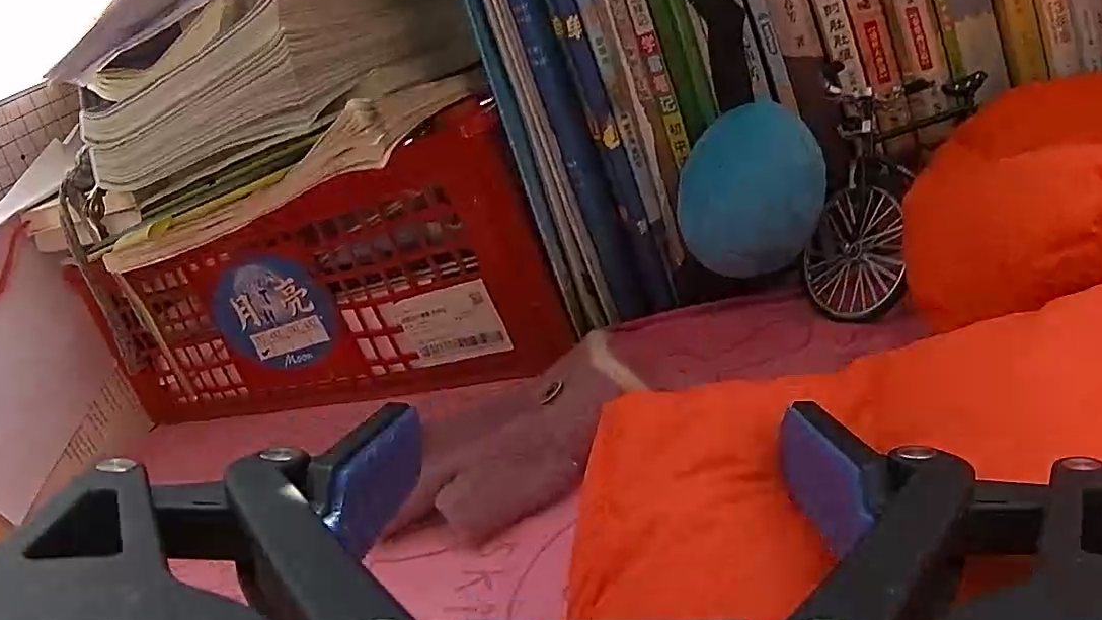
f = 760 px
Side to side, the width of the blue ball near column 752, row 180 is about 6 centimeters.
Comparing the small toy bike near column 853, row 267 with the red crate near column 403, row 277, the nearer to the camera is the small toy bike.
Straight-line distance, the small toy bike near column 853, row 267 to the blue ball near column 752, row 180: 6 centimeters.
